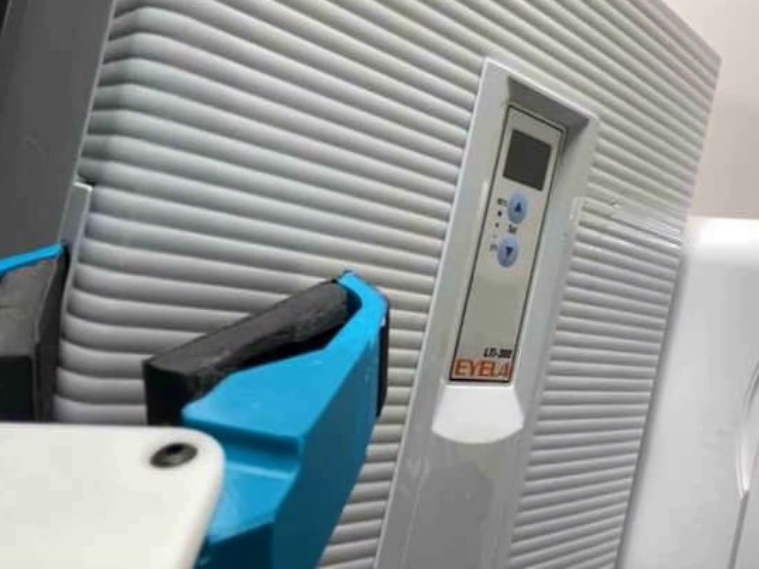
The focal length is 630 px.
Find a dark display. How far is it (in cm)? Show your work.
Location: (530, 154)
Edges: (523, 183), (532, 137)
Apparent size = √((532 - 523)² + (183 - 137)²) = 47 px
True size ≈ 1.8 cm
Distance from the camera = focal length · true size / apparent size = 630 · 1.8 / 47 = 24.1 cm
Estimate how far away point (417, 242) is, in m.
0.211
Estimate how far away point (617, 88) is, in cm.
27.3
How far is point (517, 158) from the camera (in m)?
0.238
